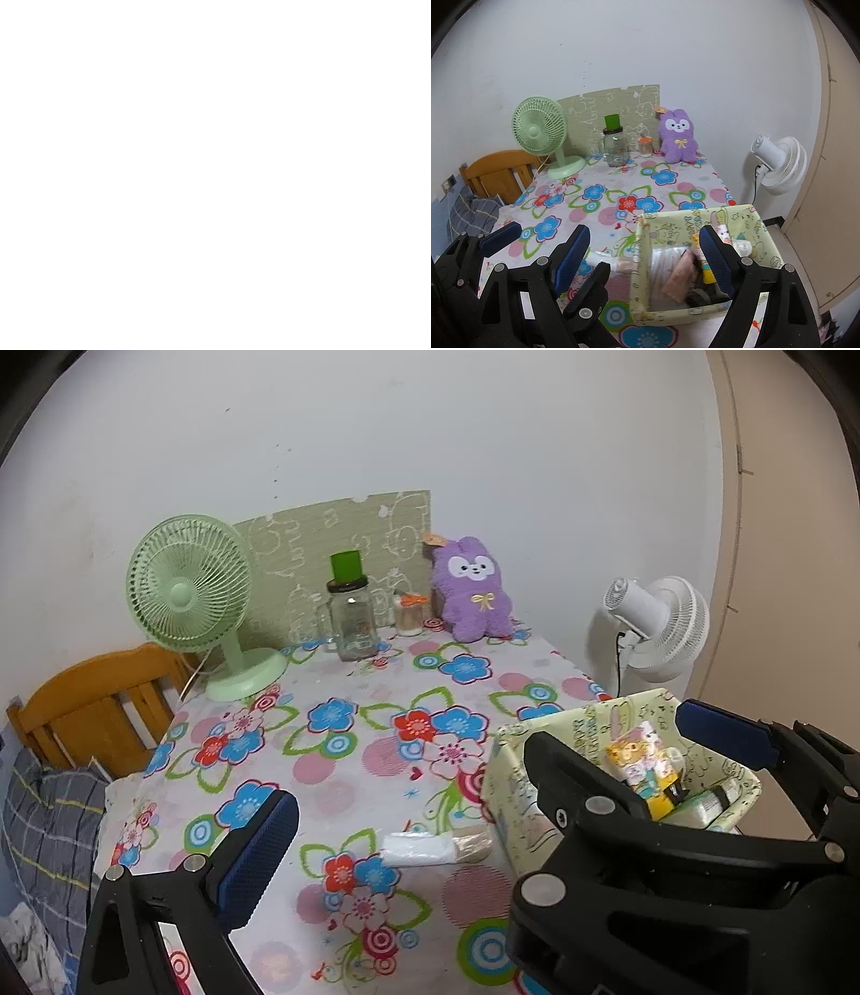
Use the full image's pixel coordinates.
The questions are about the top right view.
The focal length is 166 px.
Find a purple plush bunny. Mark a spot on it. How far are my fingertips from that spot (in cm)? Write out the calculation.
Where the fingertips would meet: at (645, 228), depth ≈ 12.9 cm
Purple plush bunny: at (678, 137), depth ≈ 55.6 cm
Ahead = object depth - fingertip depth = 55.6 - 12.9 = 42.7 cm
Right of the fingertips ≈ 12.2 cm
Down from the fingertips ≈ -20.1 cm
Total distance = √(ahead² + right² + down²) = √(42.7² + 12.2² + (-20.1)²) = 48.7 cm
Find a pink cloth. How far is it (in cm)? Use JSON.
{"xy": [678, 275], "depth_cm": 21.7}
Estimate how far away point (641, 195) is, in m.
0.45
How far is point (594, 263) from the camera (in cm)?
26.3
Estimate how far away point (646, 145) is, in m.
0.62
